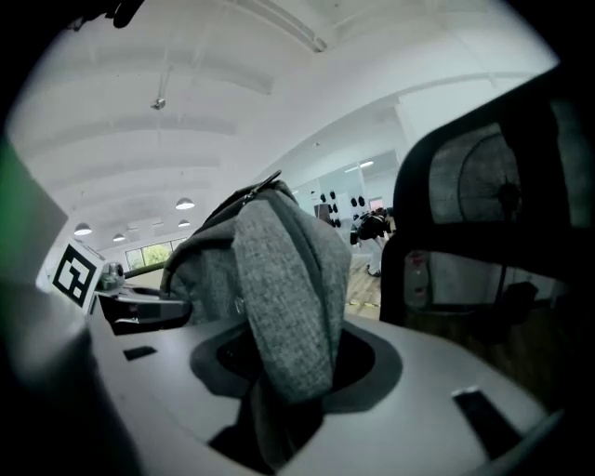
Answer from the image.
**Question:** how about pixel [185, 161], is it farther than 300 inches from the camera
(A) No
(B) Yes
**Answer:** A

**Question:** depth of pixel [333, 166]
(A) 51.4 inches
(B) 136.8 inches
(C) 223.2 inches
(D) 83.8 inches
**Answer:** B

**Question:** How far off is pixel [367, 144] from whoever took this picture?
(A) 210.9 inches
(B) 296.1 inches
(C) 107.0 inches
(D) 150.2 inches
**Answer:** C

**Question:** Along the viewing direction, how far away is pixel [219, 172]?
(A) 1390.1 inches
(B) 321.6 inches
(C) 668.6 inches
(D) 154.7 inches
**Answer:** D

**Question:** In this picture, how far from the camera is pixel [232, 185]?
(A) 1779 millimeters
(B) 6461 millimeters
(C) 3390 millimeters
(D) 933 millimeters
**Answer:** C

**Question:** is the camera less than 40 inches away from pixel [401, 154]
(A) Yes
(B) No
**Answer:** B

